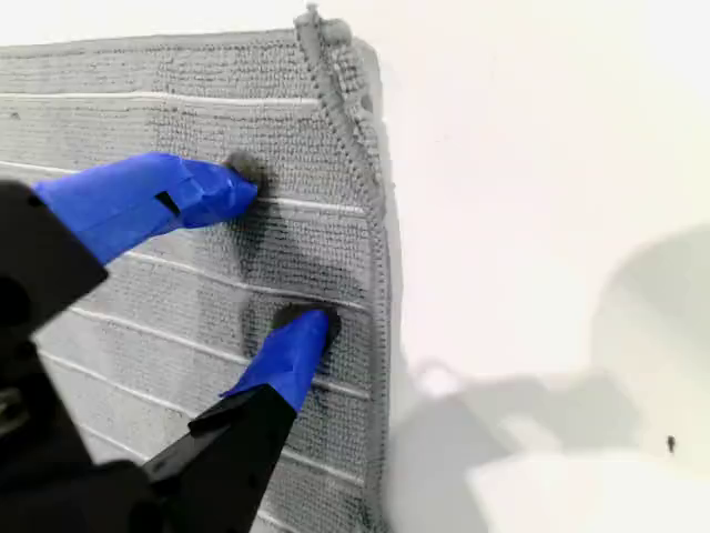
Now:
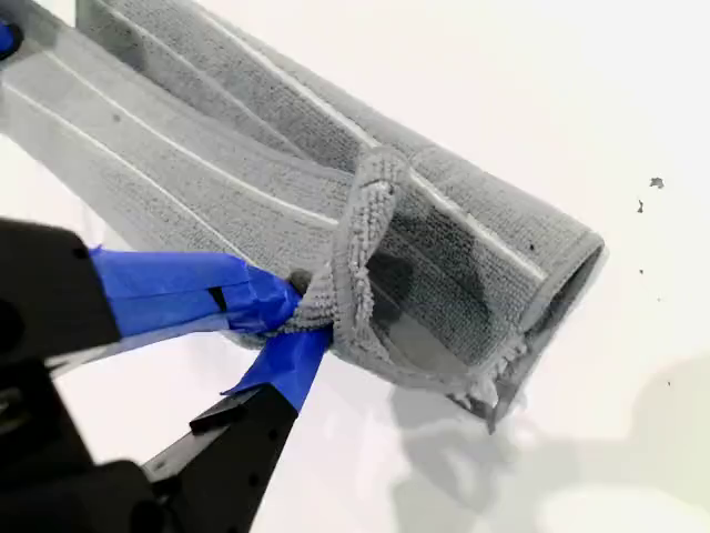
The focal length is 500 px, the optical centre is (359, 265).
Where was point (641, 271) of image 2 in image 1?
out of view
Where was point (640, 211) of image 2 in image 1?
out of view
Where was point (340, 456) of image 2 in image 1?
out of view
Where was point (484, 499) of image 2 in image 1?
out of view
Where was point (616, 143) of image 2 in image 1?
out of view
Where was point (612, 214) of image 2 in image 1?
out of view
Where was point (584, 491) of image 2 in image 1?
out of view
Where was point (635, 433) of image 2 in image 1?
out of view
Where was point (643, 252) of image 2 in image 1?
out of view
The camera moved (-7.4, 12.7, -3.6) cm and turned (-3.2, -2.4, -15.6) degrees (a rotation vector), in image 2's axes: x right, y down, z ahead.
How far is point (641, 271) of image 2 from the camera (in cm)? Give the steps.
In image 1: out of view, so can't triangulate
Depth by eye ≈ 16.8 cm
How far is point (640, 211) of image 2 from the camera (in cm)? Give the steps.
In image 1: out of view, so can't triangulate
Depth by eye ≈ 16.7 cm
